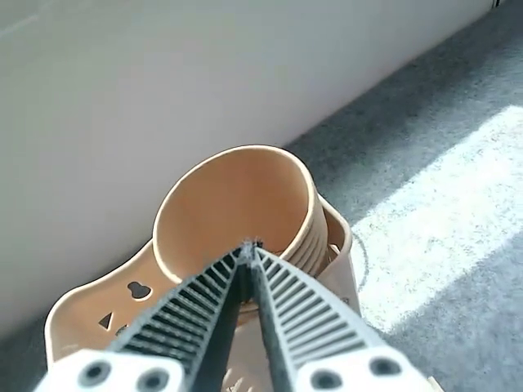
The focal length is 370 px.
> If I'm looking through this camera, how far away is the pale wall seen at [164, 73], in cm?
34.0 centimetres.
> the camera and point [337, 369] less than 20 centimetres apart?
Yep.
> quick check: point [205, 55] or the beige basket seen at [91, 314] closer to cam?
The beige basket seen at [91, 314].
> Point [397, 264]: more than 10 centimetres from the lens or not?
Yep.
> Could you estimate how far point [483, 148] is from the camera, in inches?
14.5 inches.
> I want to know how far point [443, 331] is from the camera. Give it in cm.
27.0 centimetres.
